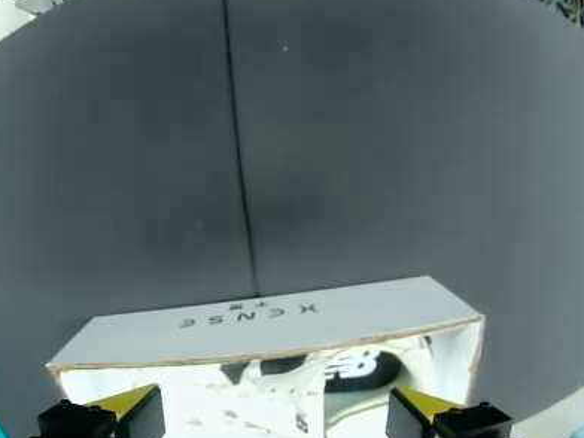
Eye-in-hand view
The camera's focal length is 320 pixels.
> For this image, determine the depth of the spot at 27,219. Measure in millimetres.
270 millimetres.
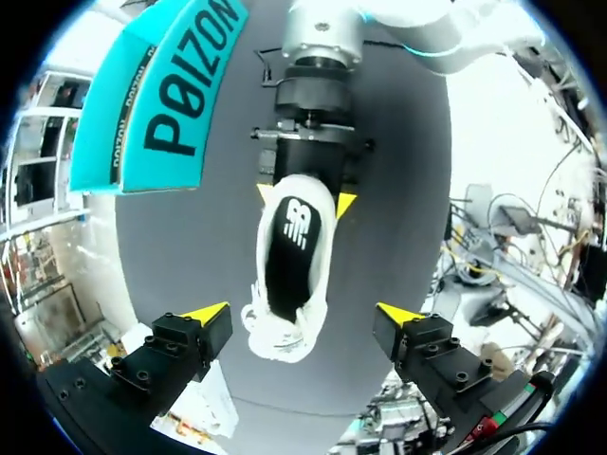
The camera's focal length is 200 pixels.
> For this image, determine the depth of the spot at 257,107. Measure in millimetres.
261 millimetres.
